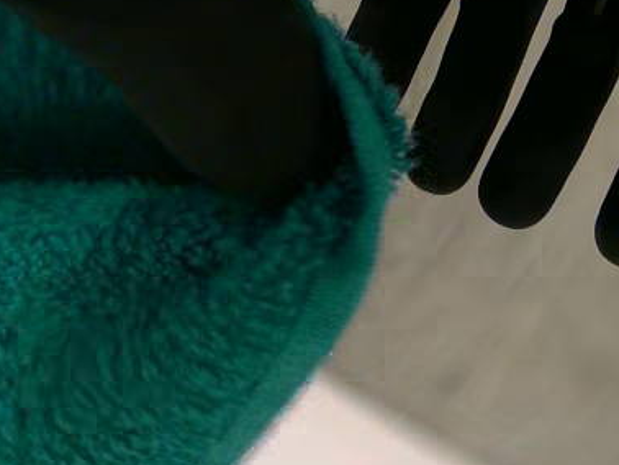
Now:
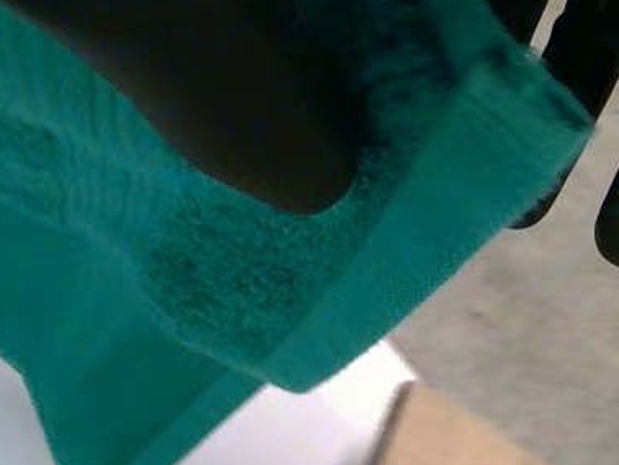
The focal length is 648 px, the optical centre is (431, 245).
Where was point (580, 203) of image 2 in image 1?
out of view
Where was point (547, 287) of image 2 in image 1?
out of view
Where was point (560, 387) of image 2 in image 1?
out of view
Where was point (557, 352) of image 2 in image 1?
out of view
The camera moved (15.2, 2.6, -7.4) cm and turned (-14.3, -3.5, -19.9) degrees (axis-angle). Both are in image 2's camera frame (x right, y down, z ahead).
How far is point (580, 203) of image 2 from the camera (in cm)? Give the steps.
In image 1: out of view, so can't triangulate
Depth ≈ 68.1 cm
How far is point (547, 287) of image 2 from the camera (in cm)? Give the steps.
In image 1: out of view, so can't triangulate
Depth ≈ 70.9 cm
